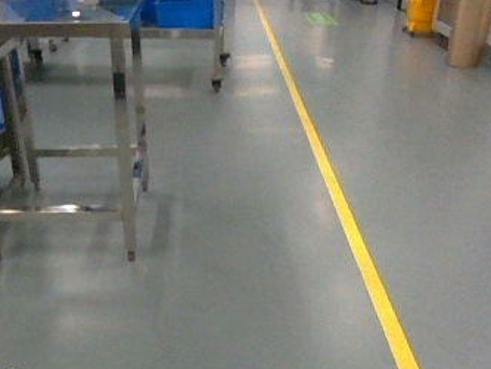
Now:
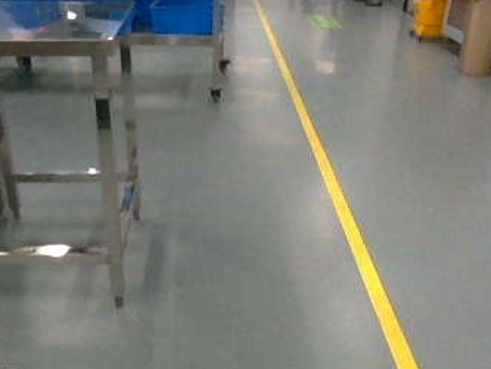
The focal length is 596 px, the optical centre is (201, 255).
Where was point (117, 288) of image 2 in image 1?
[130, 244]
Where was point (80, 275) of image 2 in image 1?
[97, 234]
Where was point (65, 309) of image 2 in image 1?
[84, 263]
